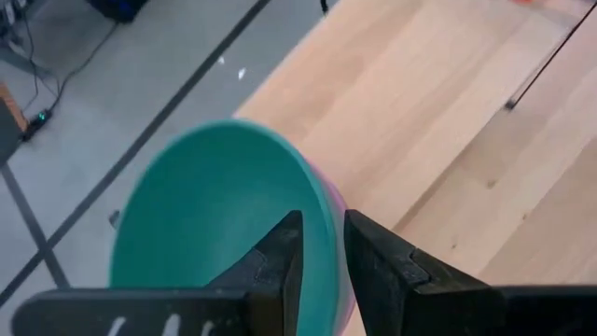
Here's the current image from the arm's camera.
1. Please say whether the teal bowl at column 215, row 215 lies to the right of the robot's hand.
nope
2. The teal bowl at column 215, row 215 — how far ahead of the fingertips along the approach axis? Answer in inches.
3.0 inches
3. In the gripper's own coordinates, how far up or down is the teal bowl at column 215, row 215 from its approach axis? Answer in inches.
1.5 inches down
